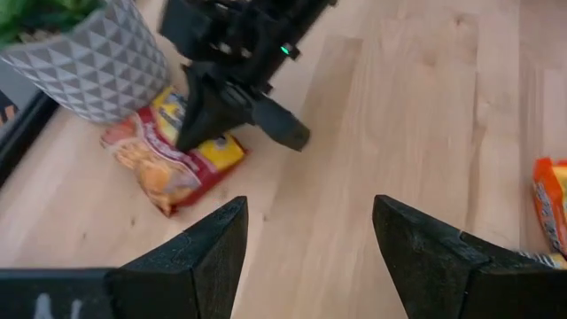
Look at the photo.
From the camera's own point of view, is the potted plant toward its left or right? Answer: left
For someone standing opposite the camera and facing it, is the potted plant to their left or right of the orange packet located at column 550, row 172? Answer: right
If each object's y is its pixel distance from the top edge of the image, which is nearer zero, the orange packet located at column 550, row 172 or the potted plant? Answer: the potted plant
Is the gripper's left side, from the camera's view, the side facing the orange packet located at column 550, row 172? Answer: no
